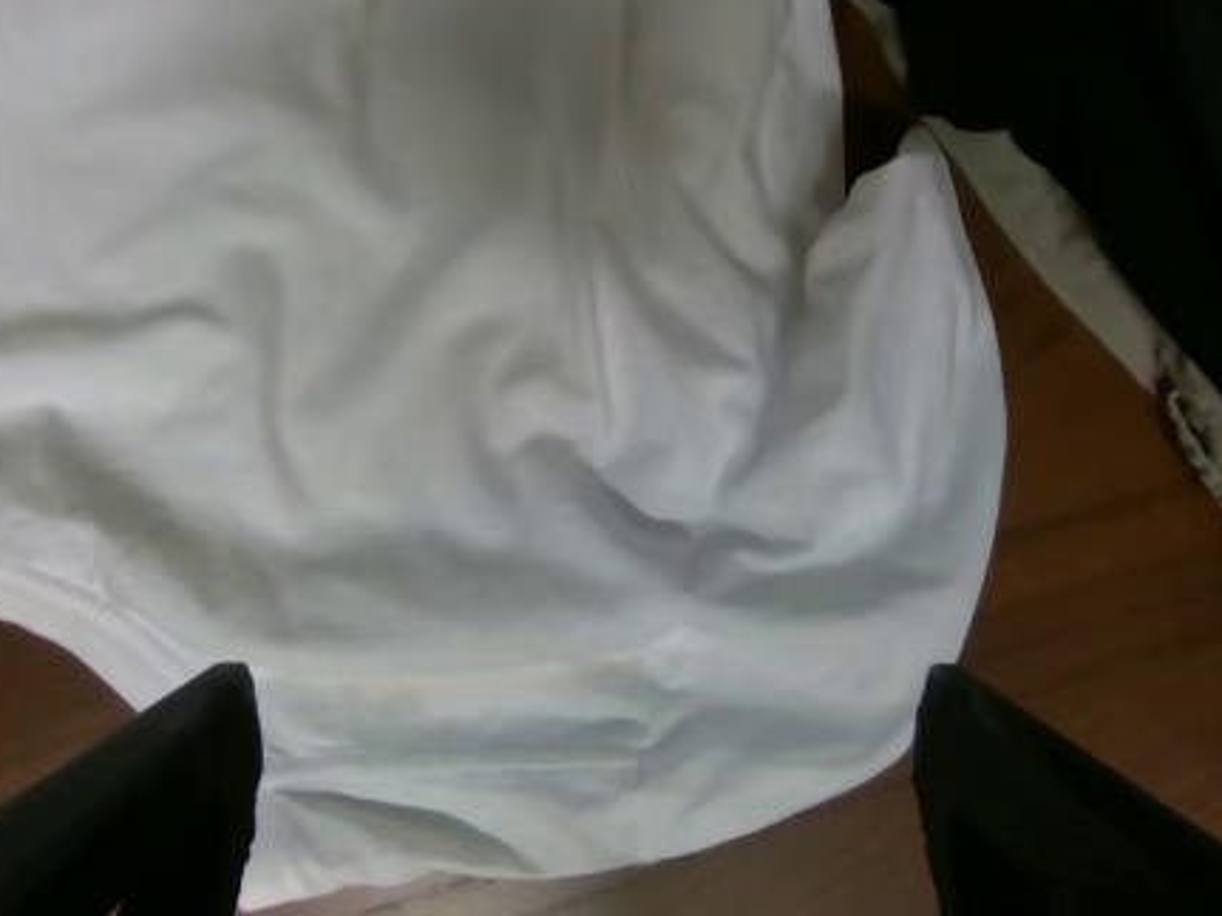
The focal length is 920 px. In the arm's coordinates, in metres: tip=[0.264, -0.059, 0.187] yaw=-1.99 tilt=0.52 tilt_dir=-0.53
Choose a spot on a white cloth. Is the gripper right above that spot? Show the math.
White cloth: pixel (313, 321)
Spot straight below the gripper: (550, 565)
Error right in the image ≈ -0.075 m
Error up in the image ≈ 0.076 m
Image right, in the arm's axes = (cos(yaw), sin(yaw)) = (cos(-1.99), sin(-1.99)) = (-0.407, -0.913)
Image up, in the arm's axes = (-sin(yaw), cos(yaw)) = (0.913, -0.407)
Move = error right × image right + error up × image up = -0.075 × (-0.407, -0.913) + 0.076 × (0.913, -0.407) = (0.100, 0.038) m
New position = tip + move = (0.264, -0.059) + (0.100, 0.038) = (0.364, -0.021) m
Distance to move = √(0.100² + 0.038²) = 0.107 m
Lined up (within 0.02 m)? 0.107 ≥ 0.02, so no
